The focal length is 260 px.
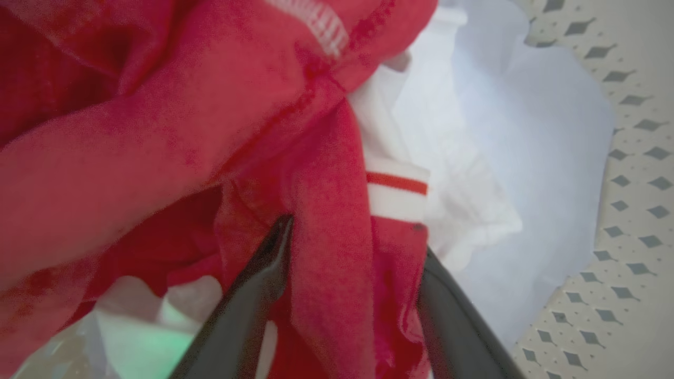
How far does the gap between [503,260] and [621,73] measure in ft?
0.318

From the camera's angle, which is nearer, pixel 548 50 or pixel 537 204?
pixel 548 50

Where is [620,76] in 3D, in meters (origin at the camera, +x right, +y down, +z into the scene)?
(0.107, -0.048, 0.091)

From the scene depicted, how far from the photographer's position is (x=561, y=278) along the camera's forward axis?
0.418ft

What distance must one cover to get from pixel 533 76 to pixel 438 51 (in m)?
0.046

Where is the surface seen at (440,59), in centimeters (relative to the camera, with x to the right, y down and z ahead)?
(4.6, -6.4, 11.3)

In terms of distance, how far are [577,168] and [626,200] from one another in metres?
0.024

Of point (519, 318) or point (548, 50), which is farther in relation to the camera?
point (519, 318)

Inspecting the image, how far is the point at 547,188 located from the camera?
13.1 cm

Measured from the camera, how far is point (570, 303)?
4.74 inches

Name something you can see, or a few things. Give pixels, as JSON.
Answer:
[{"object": "clothing", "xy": [184, 132]}]

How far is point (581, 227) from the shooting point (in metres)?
0.124

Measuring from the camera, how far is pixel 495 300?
0.143m

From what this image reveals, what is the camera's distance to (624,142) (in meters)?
0.106

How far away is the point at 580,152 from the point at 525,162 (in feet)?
0.076

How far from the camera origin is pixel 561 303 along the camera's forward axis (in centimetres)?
12.4

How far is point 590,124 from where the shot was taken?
0.113 m
